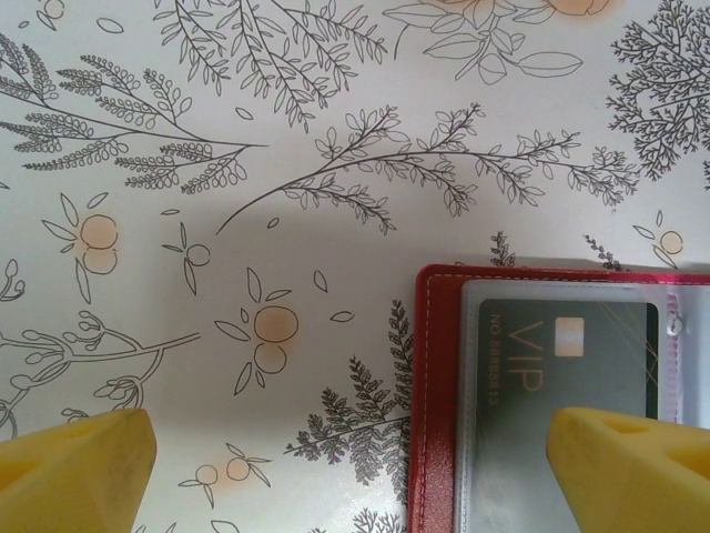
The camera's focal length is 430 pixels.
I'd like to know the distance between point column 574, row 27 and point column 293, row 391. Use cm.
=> about 14.3 centimetres
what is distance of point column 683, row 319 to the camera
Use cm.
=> about 12.7 centimetres
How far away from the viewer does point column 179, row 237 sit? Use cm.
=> about 12.6 centimetres
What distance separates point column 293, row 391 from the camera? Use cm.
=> about 12.7 centimetres
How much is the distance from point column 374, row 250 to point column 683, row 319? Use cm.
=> about 9.4 centimetres
